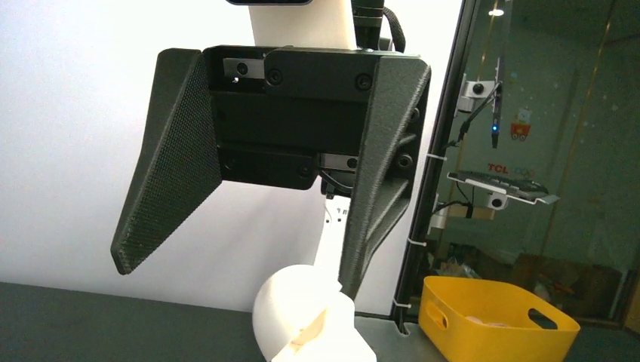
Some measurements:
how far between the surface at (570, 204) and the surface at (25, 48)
351.8 cm
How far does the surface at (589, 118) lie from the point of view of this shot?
268.6 cm
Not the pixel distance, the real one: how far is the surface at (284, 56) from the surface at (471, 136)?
280.3 cm
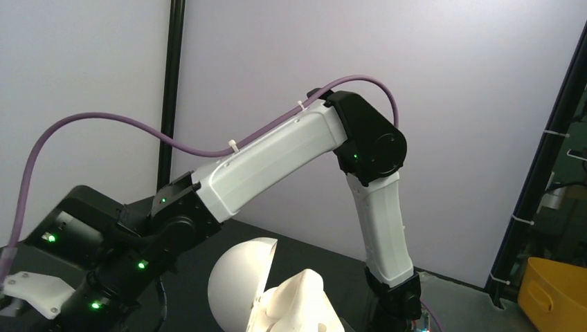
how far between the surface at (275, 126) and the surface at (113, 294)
24.4 cm
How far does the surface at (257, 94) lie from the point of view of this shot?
86.1 cm
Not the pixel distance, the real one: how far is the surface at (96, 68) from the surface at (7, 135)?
23.2 cm
